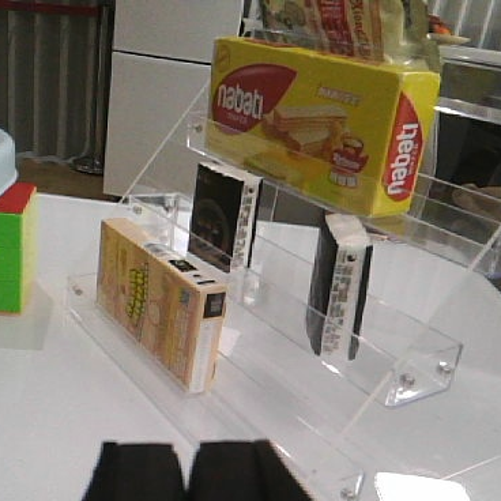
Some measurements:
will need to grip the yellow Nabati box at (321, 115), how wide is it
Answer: Approximately 3.6 inches.
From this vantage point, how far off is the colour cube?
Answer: Approximately 21.4 inches.
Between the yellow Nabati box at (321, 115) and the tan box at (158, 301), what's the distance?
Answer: Approximately 6.8 inches.
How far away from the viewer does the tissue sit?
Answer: Approximately 19.7 inches.
